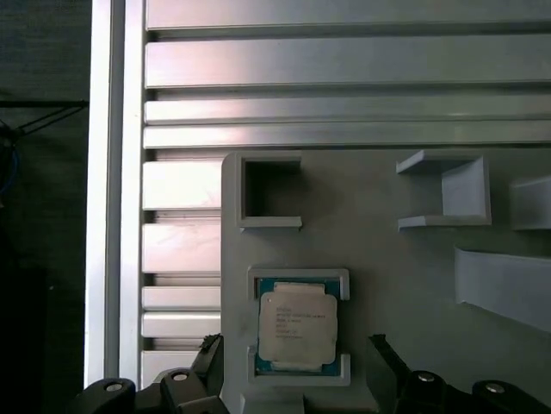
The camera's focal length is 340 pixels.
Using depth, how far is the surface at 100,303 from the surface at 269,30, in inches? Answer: 8.2 inches
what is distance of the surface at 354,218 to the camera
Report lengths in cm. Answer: 20.7 centimetres
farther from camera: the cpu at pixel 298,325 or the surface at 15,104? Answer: The surface at 15,104
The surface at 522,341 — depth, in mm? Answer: 200 millimetres
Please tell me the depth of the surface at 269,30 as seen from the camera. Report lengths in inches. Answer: 8.8 inches
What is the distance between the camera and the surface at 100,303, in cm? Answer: 21.5 centimetres
